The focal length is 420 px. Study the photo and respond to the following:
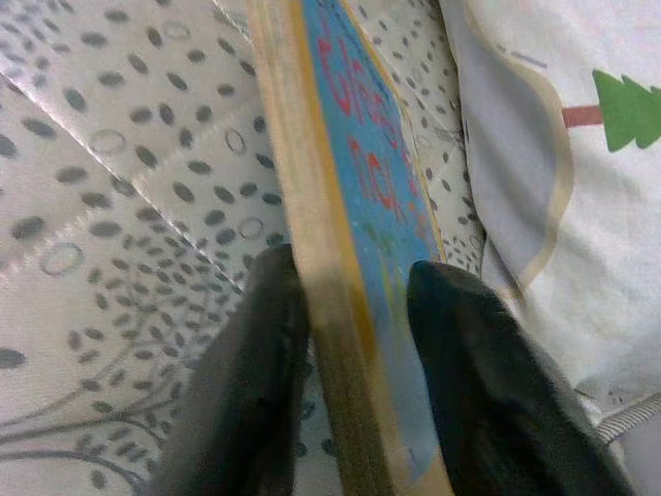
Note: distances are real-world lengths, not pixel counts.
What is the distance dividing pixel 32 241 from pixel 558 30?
0.844 feet

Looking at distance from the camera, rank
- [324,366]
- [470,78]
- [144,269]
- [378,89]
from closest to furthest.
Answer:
[324,366] < [144,269] < [378,89] < [470,78]

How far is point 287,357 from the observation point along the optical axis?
2.58 inches

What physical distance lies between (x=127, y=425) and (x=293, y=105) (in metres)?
0.099

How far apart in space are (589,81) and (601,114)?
1.9 centimetres

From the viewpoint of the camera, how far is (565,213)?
22.1cm

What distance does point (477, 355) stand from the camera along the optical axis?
0.065 m

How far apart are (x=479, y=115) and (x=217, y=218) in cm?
20.2

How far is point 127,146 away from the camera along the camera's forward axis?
0.465 feet

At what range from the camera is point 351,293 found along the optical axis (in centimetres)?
8.2

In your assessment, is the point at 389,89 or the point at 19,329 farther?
the point at 389,89

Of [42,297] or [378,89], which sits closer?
[42,297]

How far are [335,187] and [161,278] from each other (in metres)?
0.075

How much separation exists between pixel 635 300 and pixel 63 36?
26.0cm

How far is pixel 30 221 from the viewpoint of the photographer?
12.0cm

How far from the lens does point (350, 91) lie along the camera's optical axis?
0.144m

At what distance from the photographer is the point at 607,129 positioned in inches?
8.13

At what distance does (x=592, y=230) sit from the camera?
8.26 inches

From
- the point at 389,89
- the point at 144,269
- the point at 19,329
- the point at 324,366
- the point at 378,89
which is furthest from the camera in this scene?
the point at 389,89

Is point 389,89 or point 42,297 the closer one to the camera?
point 42,297

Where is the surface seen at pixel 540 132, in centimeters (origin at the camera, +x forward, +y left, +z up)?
(23.6, -11.7, 6.4)

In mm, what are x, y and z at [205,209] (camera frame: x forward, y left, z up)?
(151, 46, 13)

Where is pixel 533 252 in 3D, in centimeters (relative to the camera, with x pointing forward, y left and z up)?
(23.6, -11.3, -0.3)
